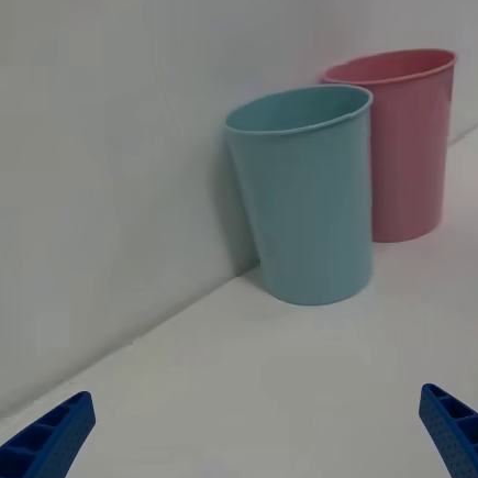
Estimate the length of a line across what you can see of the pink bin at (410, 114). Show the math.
Physical size ≈ 25.6 cm
Edge pixels: (384, 53), (439, 222)
Size in the image = √((439 − 384)² + (222 − 53)²) = 178 px
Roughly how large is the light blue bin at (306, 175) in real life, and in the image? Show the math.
Physical size ≈ 26.8 cm
Edge pixels: (299, 89), (299, 303)
Size in the image = 303 − 89 = 214 px
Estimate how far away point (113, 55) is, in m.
0.426
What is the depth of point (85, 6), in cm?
39.6
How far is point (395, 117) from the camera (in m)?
0.512
